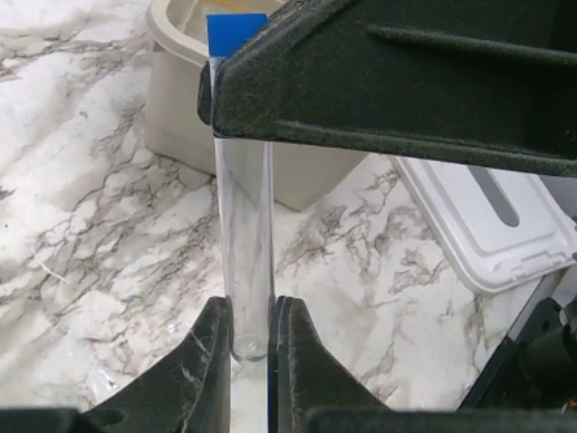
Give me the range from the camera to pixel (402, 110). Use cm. Roughly 12.1 centimetres from the viewpoint.
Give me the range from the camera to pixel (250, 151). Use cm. Roughly 12.2 centimetres from the viewpoint.
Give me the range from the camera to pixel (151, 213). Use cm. Roughly 47.5 centimetres from the viewpoint.
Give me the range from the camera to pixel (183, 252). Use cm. Roughly 46.7 centimetres from the viewpoint.
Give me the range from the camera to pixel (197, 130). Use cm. Roughly 46.5 centimetres from the viewpoint.
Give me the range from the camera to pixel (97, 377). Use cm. Roughly 38.4 centimetres from the viewpoint.
